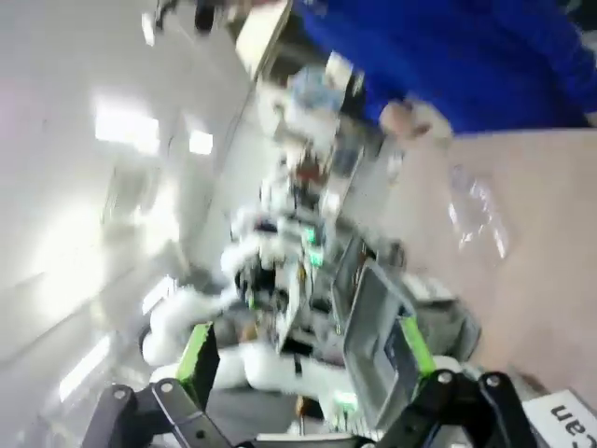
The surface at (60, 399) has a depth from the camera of 2.35 metres.
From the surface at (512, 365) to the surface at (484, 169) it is 0.37 metres.
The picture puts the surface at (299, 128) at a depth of 4.60 metres.
